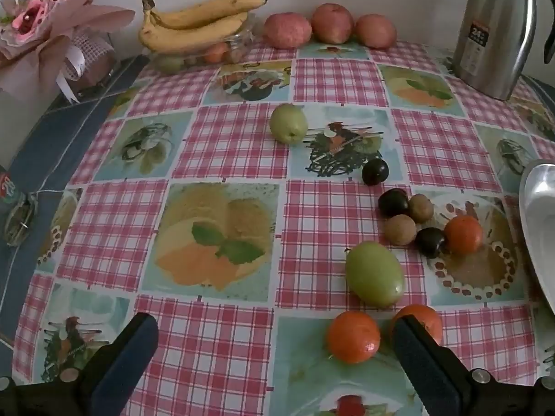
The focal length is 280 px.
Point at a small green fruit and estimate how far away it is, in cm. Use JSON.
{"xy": [288, 123], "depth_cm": 26.6}
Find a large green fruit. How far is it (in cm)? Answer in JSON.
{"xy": [373, 273], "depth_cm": 18.4}
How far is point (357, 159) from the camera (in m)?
0.275
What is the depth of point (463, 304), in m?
0.193
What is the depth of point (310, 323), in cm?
20.3
